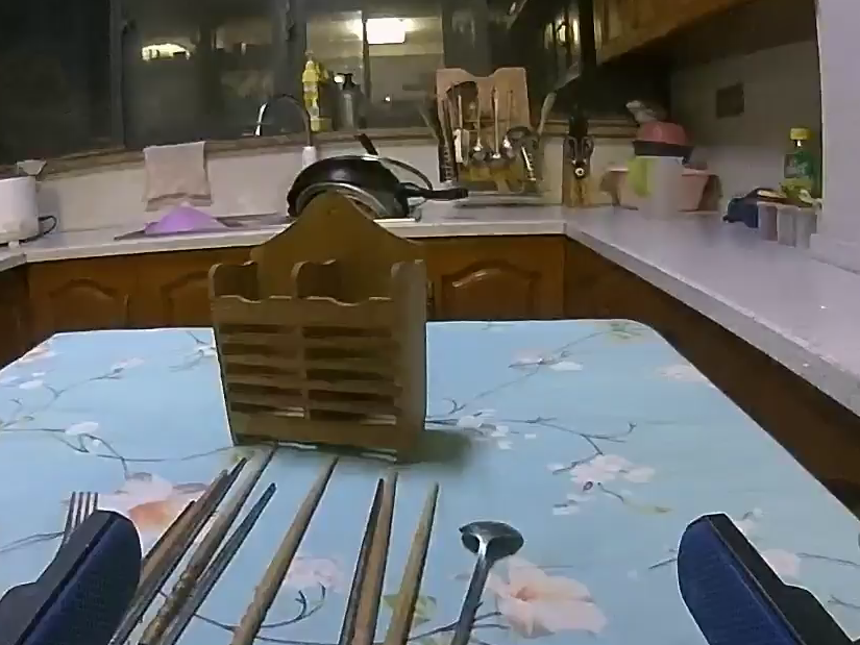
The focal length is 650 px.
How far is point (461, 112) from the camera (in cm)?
175.0
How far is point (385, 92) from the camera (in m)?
2.068
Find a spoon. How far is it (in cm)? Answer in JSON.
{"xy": [489, 538], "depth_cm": 34.1}
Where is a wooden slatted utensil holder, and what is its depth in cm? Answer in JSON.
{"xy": [321, 326], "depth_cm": 43.5}
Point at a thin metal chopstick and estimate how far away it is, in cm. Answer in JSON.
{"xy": [223, 557], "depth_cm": 33.1}
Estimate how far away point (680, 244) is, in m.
1.057
